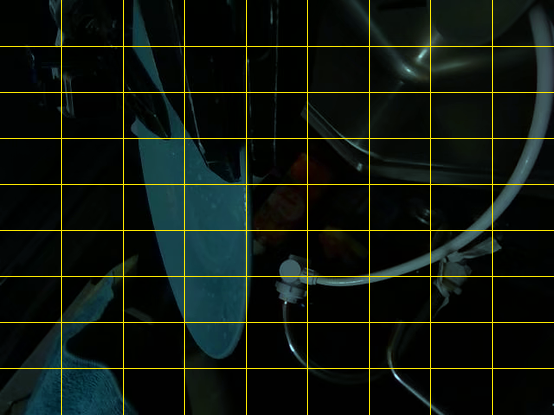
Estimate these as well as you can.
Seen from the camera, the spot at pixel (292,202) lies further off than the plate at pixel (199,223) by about 0.517 m.
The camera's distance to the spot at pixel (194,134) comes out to 0.079 m.
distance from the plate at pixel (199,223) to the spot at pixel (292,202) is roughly 0.524 m
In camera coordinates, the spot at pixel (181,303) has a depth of 0.211 m.
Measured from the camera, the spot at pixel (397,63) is 0.601 m away.
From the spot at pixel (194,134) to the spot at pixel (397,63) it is 0.617 m.
